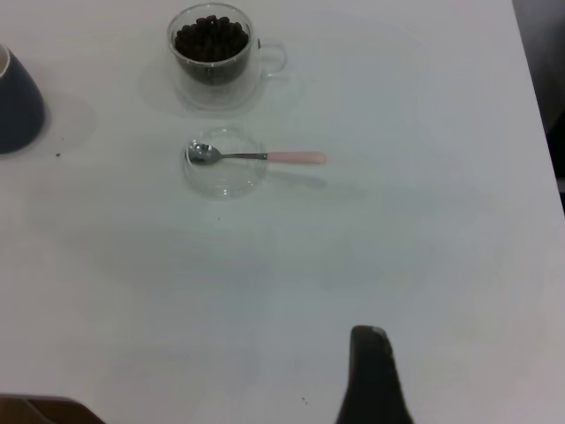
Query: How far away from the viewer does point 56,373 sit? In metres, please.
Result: Roughly 0.446 metres from the viewpoint.
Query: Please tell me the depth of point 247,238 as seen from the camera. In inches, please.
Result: The camera is 20.0 inches from point 247,238.
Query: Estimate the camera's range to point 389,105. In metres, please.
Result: Roughly 0.584 metres from the viewpoint.
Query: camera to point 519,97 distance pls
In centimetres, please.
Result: Close to 59.1 centimetres.
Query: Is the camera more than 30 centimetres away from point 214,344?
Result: Yes
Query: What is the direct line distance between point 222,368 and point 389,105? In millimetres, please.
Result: 328 millimetres
